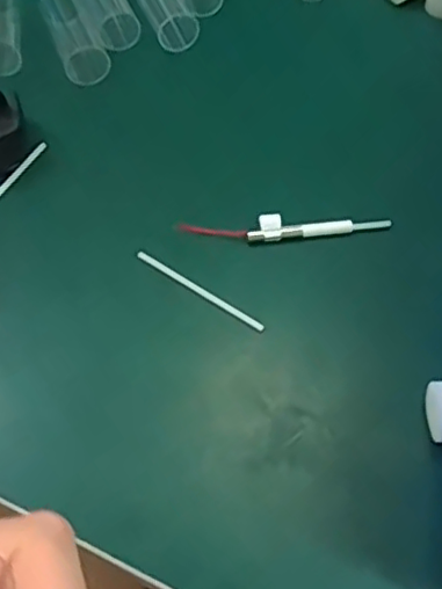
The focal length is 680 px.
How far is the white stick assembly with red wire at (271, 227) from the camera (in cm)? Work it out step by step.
Opposite edges: (177, 228), (391, 221)
True size ~ 9.0 cm
Size in the image = sqrt((391 - 177)**2 + (228 - 221)**2) = 214 px
Distance from the camera = focal length * true size / size in the image = 680 * 9.0 / 214 = 28.6 cm
